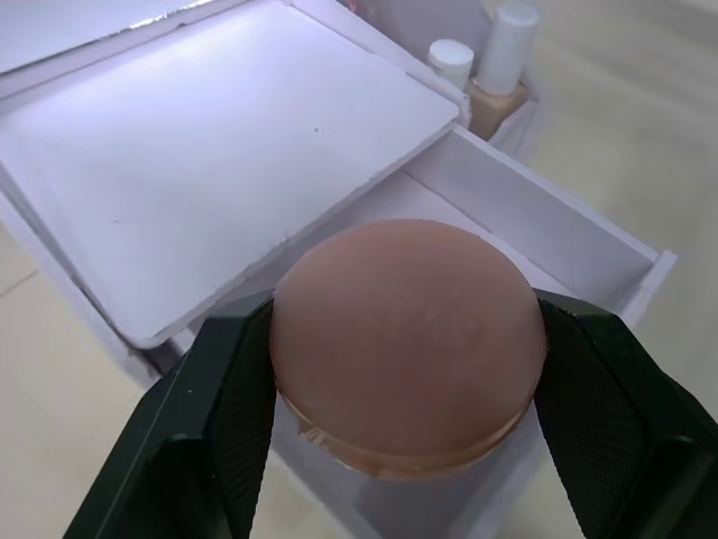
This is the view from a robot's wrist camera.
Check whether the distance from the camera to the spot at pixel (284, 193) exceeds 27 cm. No.
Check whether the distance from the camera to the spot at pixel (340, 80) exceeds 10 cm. Yes.
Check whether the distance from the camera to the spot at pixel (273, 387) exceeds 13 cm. No.
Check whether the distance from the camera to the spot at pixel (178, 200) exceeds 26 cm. No.
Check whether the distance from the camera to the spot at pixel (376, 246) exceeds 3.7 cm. Yes.
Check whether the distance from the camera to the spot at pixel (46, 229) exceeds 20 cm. No.
